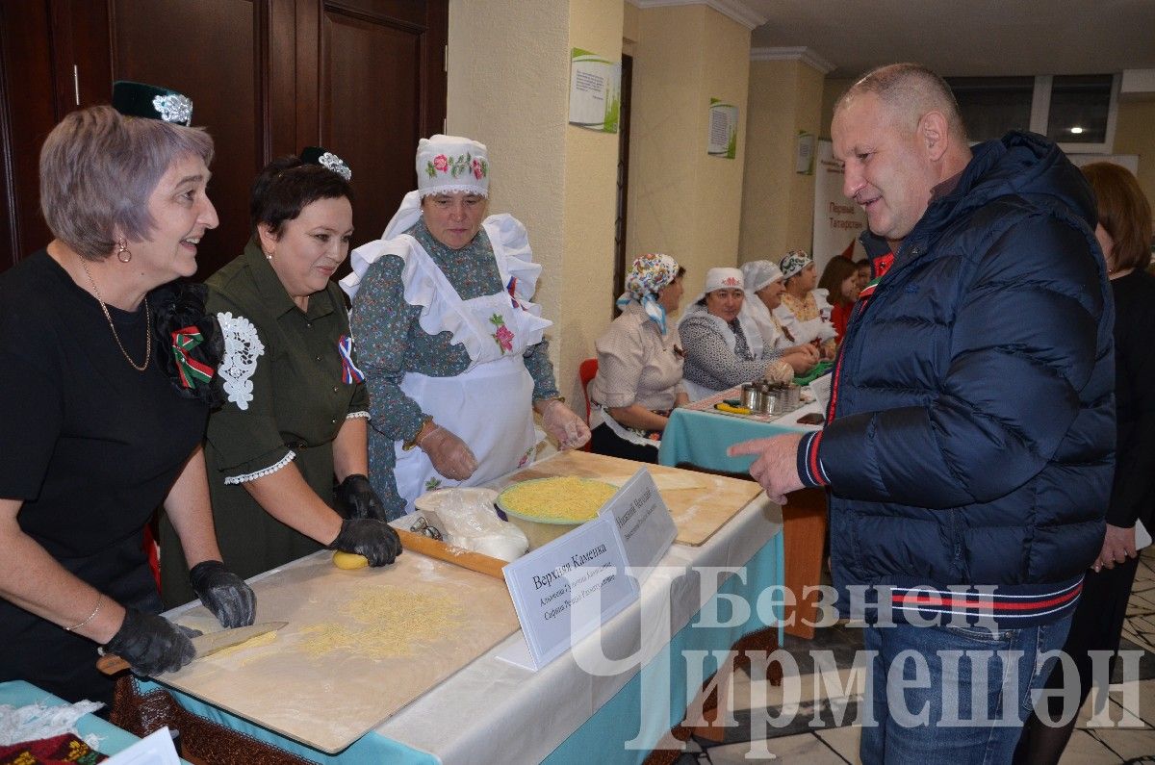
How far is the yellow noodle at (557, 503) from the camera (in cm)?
167.8
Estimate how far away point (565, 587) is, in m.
1.263
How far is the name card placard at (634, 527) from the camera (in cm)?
152.2
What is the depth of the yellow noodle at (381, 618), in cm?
124.6
